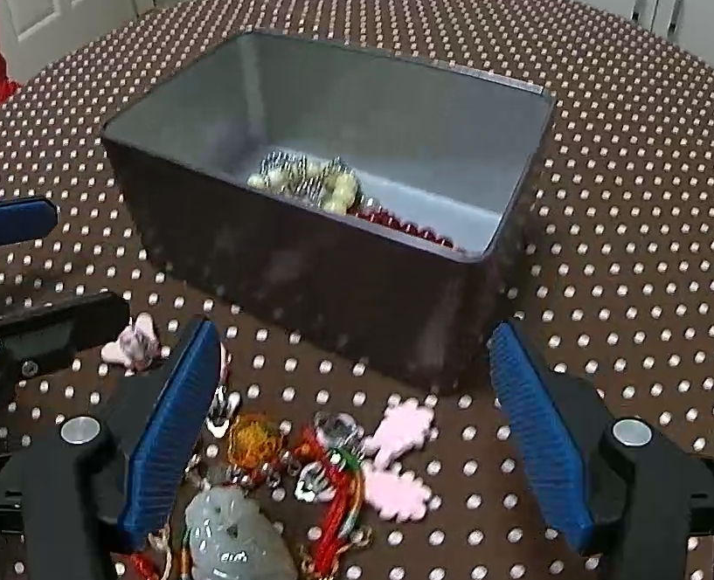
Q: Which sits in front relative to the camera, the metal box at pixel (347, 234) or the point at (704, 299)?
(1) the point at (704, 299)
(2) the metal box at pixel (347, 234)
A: 2
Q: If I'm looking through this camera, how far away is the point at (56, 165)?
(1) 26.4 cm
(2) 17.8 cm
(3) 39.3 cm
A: 1
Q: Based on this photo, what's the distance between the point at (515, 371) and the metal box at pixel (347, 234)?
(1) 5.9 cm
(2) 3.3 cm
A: 1
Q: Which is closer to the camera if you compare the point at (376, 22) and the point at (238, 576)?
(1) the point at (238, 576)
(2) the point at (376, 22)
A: 1
